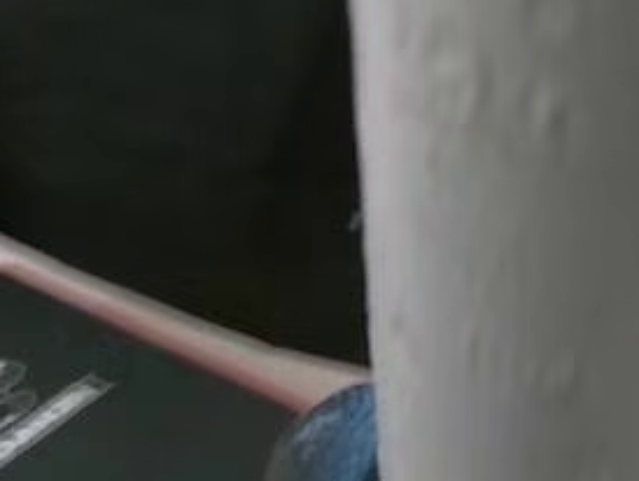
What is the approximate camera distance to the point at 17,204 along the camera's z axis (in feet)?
3.10

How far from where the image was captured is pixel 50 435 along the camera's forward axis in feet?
2.24

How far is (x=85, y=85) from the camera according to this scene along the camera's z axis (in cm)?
83.6

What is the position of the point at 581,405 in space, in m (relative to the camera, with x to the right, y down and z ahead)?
(0.016, 0.010, 0.057)

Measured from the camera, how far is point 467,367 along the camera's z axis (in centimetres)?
6.0

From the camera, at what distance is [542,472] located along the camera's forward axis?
60mm

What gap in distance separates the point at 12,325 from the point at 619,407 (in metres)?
0.79

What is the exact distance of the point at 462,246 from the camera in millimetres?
58

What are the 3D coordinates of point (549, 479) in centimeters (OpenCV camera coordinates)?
(1.5, 1.5, 6.0)

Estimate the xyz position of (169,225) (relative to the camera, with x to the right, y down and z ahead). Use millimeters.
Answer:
(-130, -14, 854)

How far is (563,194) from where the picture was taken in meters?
0.05

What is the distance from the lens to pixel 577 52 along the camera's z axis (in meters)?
0.05

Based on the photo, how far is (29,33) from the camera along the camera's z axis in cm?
84.3
